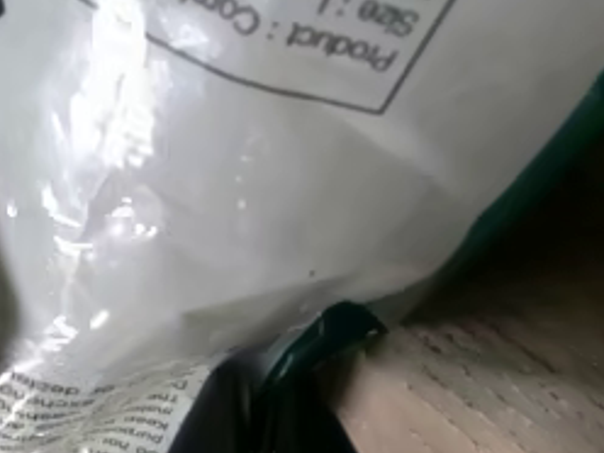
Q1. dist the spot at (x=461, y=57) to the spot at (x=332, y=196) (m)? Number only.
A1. 0.021

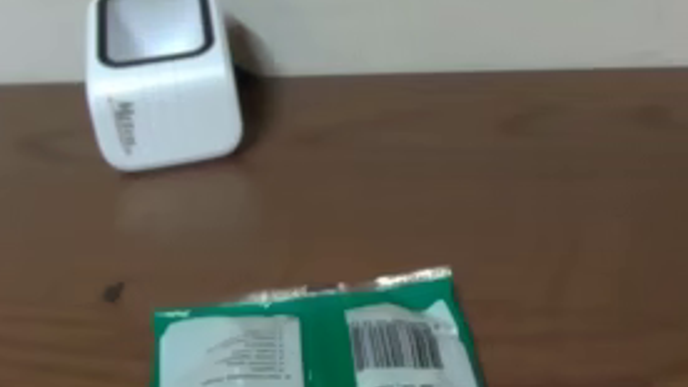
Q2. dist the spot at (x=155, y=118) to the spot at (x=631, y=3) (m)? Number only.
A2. 0.335

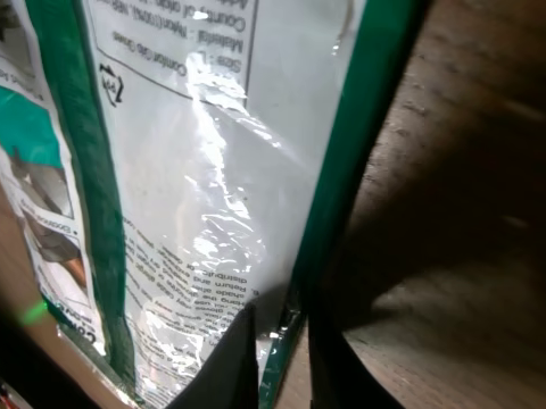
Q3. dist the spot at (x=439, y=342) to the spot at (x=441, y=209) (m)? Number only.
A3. 0.032

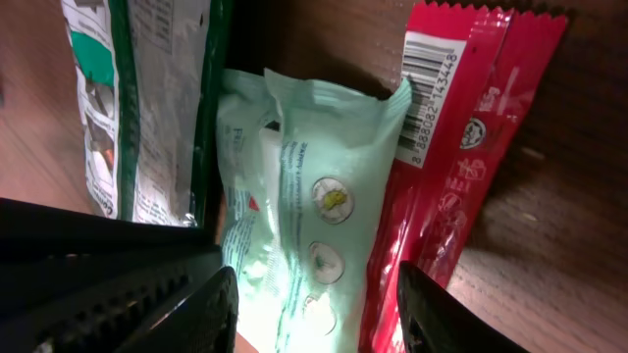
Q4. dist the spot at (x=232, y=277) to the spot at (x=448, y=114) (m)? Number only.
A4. 0.075

